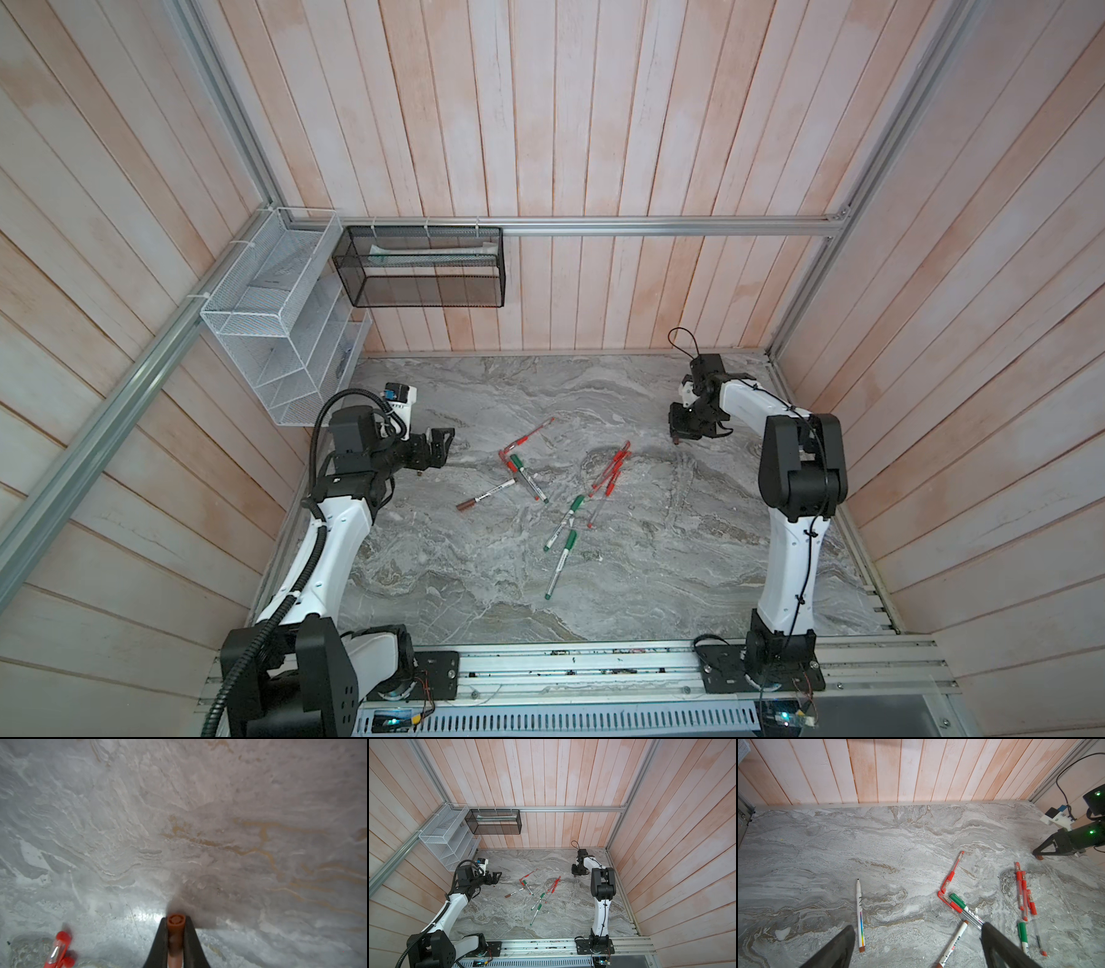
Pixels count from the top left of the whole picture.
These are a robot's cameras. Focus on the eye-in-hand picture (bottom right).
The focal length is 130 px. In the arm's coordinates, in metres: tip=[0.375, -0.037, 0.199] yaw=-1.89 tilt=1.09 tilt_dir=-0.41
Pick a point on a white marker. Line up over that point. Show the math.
White marker: at (859, 909)
Where the gripper would land: (900, 946)
Error right in the image ~ -0.084 m
Error up in the image ~ 0.057 m
Image right, in the arm's axes = (cos(yaw), sin(yaw)) = (cos(-1.89), sin(-1.89)) = (-0.314, -0.949)
Image up, in the arm's axes = (-sin(yaw), cos(yaw)) = (0.949, -0.314)
Move = error right * image right + error up * image up = -0.084 * (-0.314, -0.949) + 0.057 * (0.949, -0.314) = (0.080, 0.062) m
New position = tip + move = (0.375, -0.037) + (0.080, 0.062) = (0.455, 0.025) m
Distance to move = sqrt(0.080**2 + 0.062**2) = 0.101 m
Lined up already (within 0.02 m)? 0.101 >= 0.02, so no
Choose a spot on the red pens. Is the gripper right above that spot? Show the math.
Red pens: at (1020, 890)
Where the gripper would land: (900, 946)
Error right in the image ~ 0.327 m
Error up in the image ~ 0.122 m
Image right, in the arm's axes = (cos(yaw), sin(yaw)) = (cos(-1.89), sin(-1.89)) = (-0.314, -0.949)
Image up, in the arm's axes = (-sin(yaw), cos(yaw)) = (0.949, -0.314)
Move = error right * image right + error up * image up = 0.327 * (-0.314, -0.949) + 0.122 * (0.949, -0.314) = (0.013, -0.349) m
New position = tip + move = (0.375, -0.037) + (0.013, -0.349) = (0.388, -0.386) m
Distance to move = sqrt(0.013**2 + (-0.349)**2) = 0.349 m
Lined up (within 0.02 m)? 0.349 >= 0.02, so no
